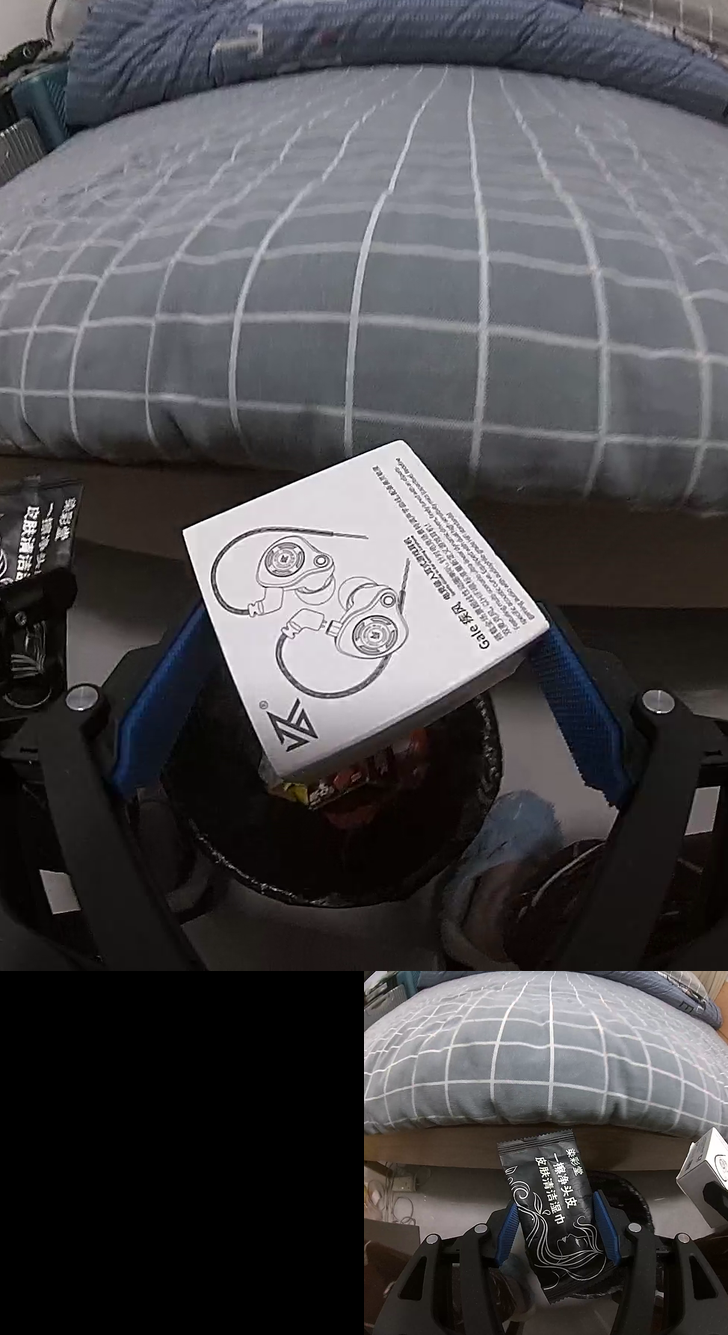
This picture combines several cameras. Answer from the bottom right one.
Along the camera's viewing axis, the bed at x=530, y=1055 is 0.13 meters out.
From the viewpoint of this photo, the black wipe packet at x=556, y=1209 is 0.11 meters away.
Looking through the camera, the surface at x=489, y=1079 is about 0.13 meters away.
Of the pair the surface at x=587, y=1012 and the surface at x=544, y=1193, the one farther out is the surface at x=587, y=1012.
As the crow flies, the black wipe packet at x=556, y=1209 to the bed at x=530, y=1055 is 0.12 meters.
